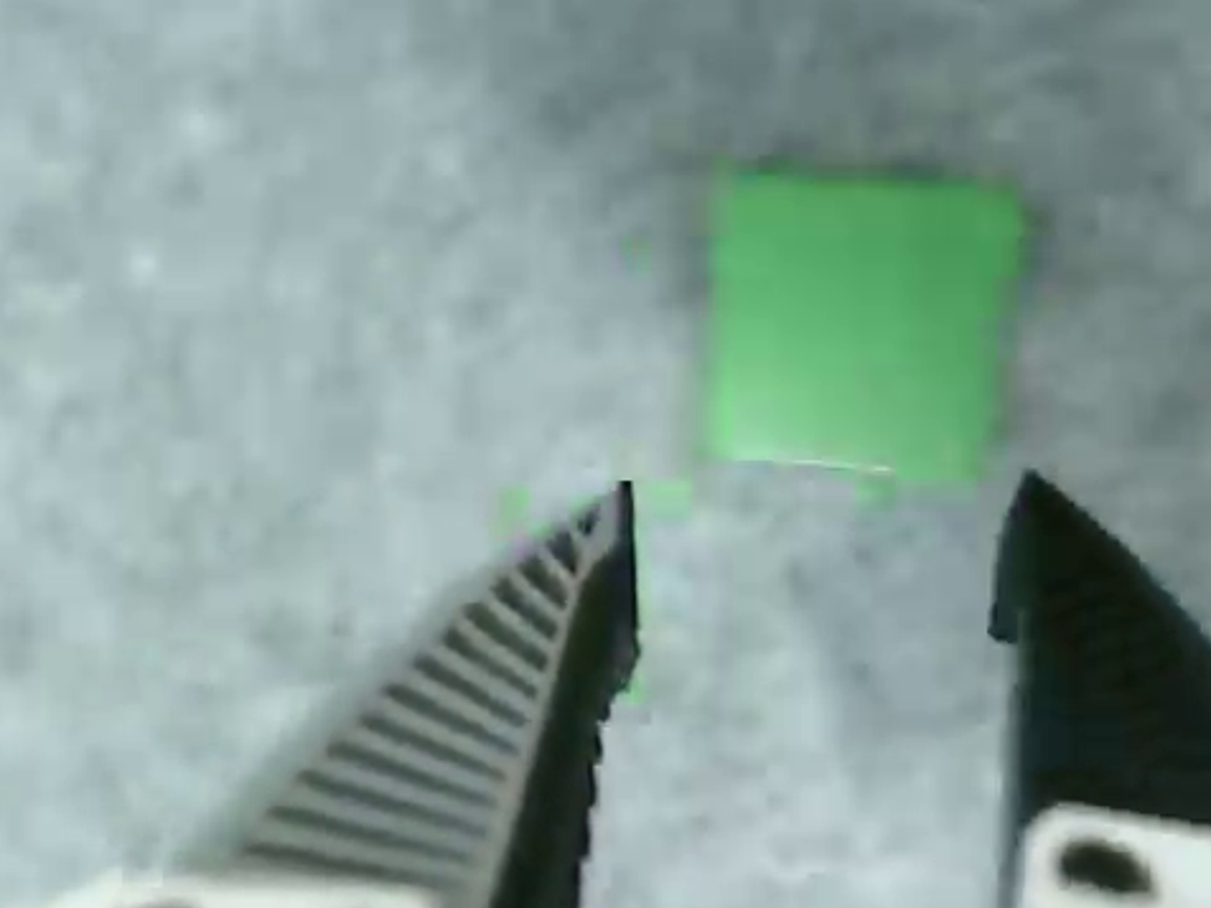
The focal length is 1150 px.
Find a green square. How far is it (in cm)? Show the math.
Position in the image: (863, 321)
Endpoints: (708, 312), (1013, 335)
Span in the image = sqrt((1013 - 708)^2 + (335 - 312)^2) = 306 px
Physical span ≈ 3.7 cm
Depth = focal length * physical span / span in the image = 1150 * 3.7 / 306 = 13.9 cm
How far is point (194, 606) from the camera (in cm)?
16.5
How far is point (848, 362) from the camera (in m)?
0.140
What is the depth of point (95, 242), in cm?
15.1
